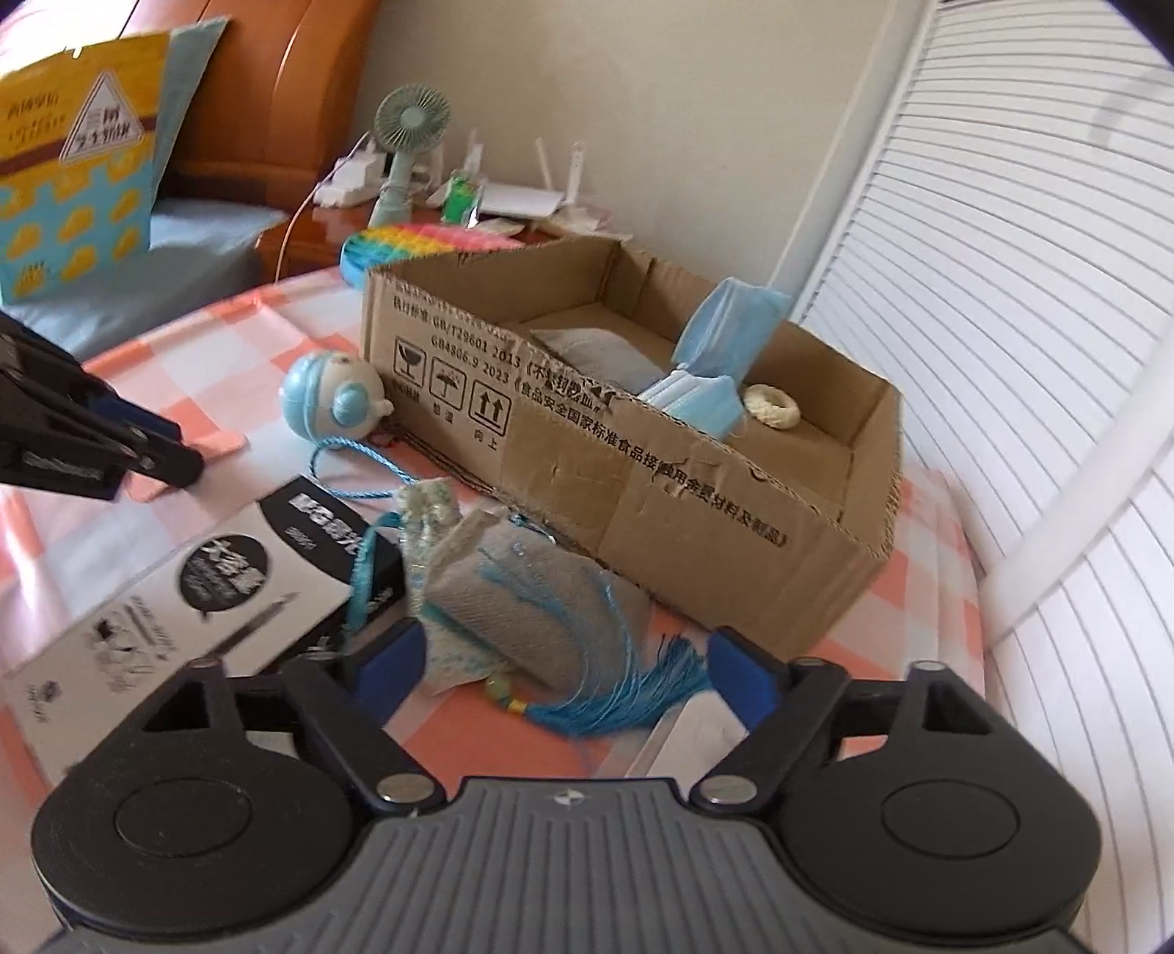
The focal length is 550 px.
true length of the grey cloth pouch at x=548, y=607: 3.1 in
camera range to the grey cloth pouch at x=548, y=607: 7.3 in
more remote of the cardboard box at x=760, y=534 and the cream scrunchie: the cream scrunchie
